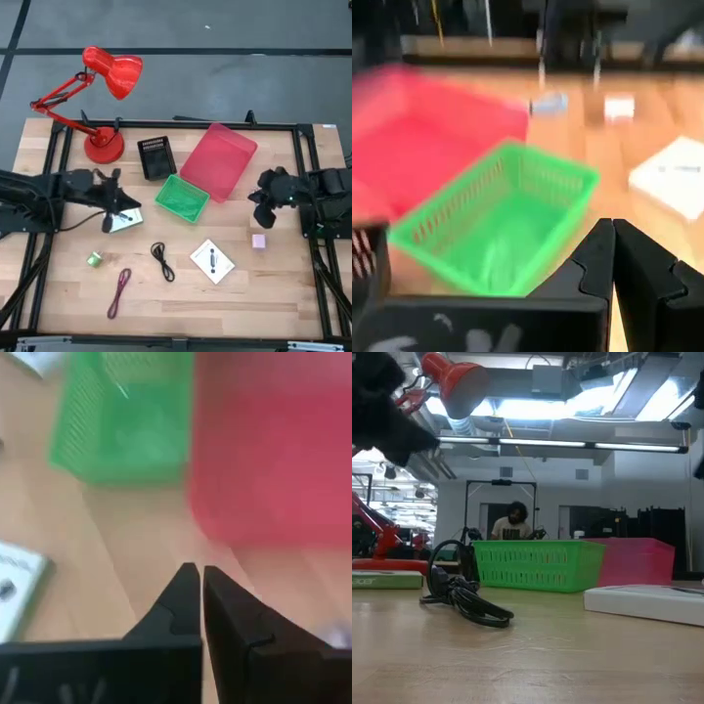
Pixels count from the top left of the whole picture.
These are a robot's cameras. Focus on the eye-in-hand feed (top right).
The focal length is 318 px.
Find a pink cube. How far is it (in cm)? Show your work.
Position in the image: (619, 106)
Opposite edges: (604, 108), (634, 108)
Span in the image = 634 − 604 = 30 px
True span ≈ 4.4 cm
Distance = focal length × true span / span in the image = 318 × 4.4 / 30 = 46.6 cm
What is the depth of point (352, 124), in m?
0.432
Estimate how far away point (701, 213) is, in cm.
34.2
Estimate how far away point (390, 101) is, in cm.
46.5
